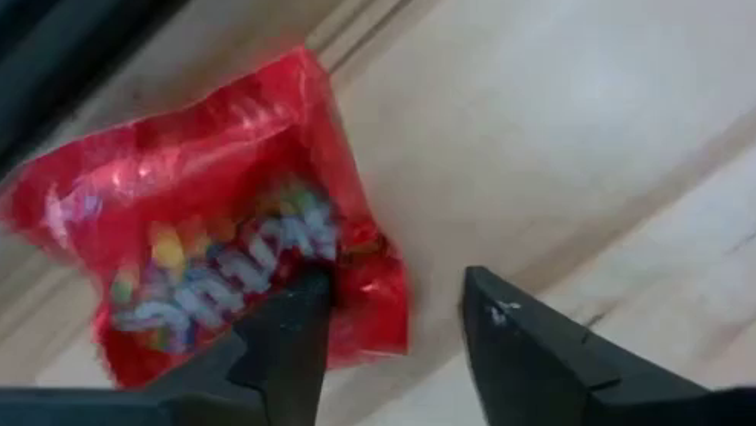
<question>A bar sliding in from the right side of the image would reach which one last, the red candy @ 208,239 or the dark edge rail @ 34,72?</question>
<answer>The dark edge rail.</answer>
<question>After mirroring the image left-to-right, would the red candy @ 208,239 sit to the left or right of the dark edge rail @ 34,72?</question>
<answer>Left.</answer>
